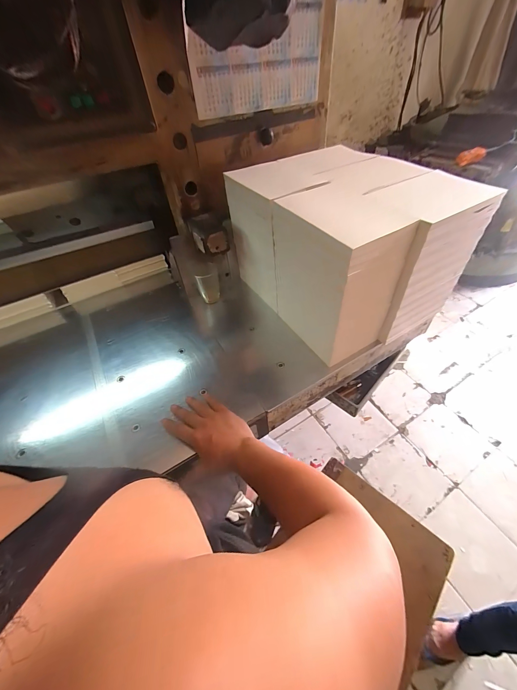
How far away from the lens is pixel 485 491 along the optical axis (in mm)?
1051

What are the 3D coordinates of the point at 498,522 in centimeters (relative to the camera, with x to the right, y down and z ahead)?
(89.4, 65.4, 98.8)

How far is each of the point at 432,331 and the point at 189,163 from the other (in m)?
1.532

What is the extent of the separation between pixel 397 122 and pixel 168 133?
2.103 metres

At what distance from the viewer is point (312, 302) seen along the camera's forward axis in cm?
56.4

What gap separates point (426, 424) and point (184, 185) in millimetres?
1357

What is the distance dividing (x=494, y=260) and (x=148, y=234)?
1803 millimetres

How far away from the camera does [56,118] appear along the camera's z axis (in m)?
0.428

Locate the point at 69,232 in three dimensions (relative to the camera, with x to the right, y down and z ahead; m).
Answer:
(-0.448, -0.271, 0.667)

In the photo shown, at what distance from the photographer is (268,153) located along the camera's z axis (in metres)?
0.651

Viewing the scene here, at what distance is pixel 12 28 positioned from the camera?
0.343 metres

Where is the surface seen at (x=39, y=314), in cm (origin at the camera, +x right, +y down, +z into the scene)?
(-58.6, -8.4, 76.1)

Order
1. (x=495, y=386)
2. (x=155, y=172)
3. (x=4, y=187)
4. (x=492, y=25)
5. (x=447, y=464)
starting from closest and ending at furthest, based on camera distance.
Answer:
(x=4, y=187) < (x=155, y=172) < (x=447, y=464) < (x=495, y=386) < (x=492, y=25)

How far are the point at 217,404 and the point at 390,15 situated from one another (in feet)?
6.985

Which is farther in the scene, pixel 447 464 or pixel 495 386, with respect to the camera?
pixel 495 386

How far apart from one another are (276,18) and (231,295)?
59.7cm

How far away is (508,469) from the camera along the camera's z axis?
42.40 inches

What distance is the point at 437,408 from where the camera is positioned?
1.282 meters

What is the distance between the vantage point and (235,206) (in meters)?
0.636

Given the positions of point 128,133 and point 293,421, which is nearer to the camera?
point 128,133

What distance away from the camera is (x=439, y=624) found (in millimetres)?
828

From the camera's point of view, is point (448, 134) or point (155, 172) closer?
point (155, 172)

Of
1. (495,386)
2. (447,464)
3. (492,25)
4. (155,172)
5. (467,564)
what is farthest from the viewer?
(492,25)
